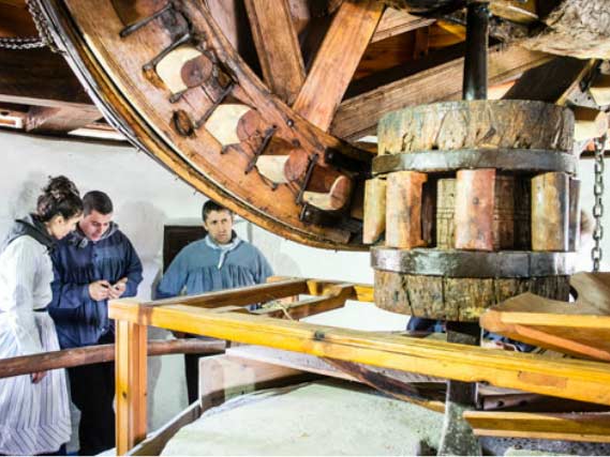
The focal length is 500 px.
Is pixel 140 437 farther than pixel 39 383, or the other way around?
pixel 39 383

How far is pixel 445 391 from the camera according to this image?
165 centimetres

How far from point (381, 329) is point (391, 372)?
2.75m

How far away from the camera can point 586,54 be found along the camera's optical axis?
4.75ft

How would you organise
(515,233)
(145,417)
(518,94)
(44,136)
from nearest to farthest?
(515,233) < (145,417) < (518,94) < (44,136)

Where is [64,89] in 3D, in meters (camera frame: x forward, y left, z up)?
(2.07, 1.01, 0.59)

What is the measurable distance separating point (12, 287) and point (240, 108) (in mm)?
2079

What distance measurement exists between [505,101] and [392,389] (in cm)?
85

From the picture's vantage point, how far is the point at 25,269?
2.72m

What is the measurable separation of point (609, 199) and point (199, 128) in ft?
13.7

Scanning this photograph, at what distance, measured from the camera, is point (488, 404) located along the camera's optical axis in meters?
1.45

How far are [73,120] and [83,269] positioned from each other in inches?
38.0

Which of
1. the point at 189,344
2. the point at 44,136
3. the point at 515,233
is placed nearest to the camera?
the point at 515,233

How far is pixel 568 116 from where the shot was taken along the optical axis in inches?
46.8

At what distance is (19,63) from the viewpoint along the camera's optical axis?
77.5 inches

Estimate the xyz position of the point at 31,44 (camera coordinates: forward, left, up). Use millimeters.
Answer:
(1565, 876, 591)

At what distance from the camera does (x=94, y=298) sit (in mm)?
3185

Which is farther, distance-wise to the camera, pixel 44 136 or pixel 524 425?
pixel 44 136

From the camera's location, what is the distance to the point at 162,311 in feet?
4.27

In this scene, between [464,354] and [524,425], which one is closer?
[464,354]

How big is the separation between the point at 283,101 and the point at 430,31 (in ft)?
6.12

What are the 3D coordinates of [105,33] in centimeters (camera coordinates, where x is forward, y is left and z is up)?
(113, 46, 45)

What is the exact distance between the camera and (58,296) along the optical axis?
3079 mm
